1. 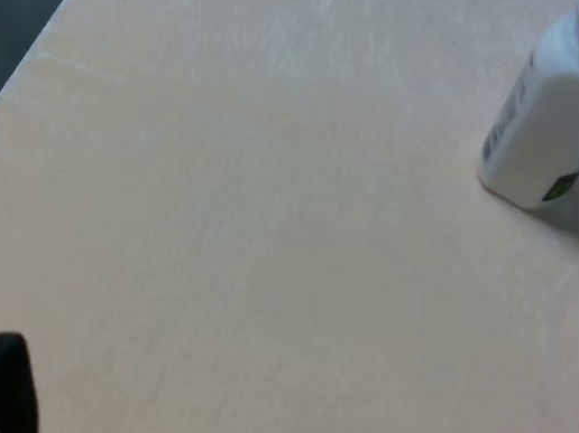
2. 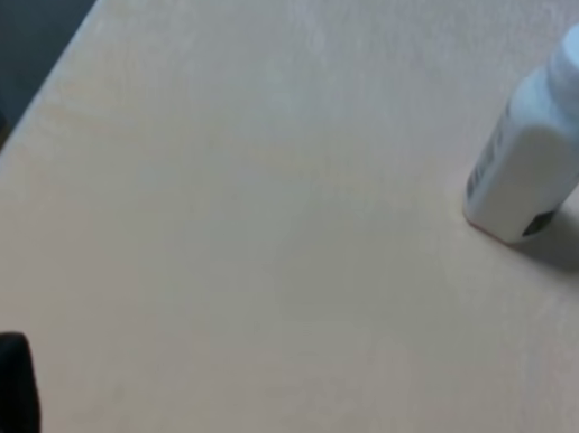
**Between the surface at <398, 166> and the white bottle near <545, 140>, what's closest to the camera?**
The white bottle near <545, 140>.

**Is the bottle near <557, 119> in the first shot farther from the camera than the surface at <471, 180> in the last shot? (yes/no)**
No.

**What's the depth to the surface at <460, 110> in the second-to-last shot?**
Roughly 45.8cm.

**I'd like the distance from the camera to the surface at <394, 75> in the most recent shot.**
Roughly 52.1cm.

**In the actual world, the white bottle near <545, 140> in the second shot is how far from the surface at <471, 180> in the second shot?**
Roughly 8.2cm.

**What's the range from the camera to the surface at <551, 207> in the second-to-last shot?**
Roughly 41.7cm.

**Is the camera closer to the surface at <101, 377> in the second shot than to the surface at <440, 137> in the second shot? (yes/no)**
Yes.

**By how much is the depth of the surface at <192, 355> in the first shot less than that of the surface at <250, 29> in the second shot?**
20.1cm.

